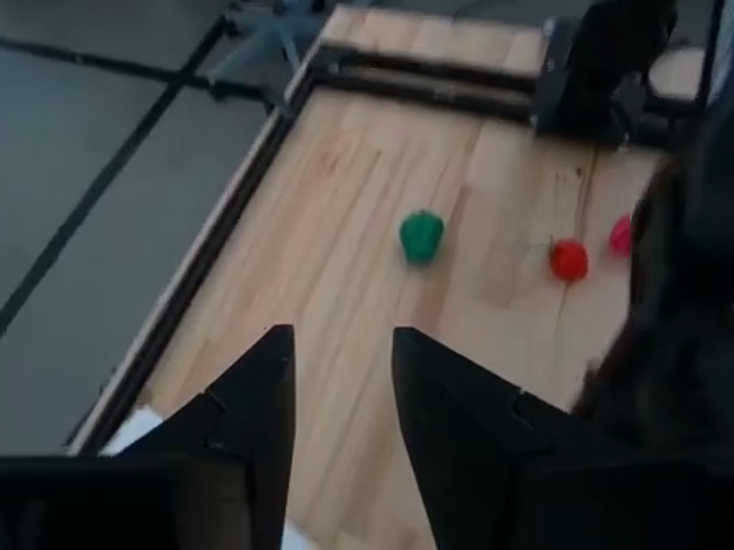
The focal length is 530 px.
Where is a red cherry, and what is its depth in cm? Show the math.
Location: (569, 257)
Edge pixels: (568, 239), (568, 281)
Apparent size = 281 − 239 = 42 px
Real size ≈ 4.6 cm
Distance = focal length × real size / apparent size = 530 × 4.6 / 42 = 58.0 cm
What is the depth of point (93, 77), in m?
2.269
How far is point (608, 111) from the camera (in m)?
0.625
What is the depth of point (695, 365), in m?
0.206
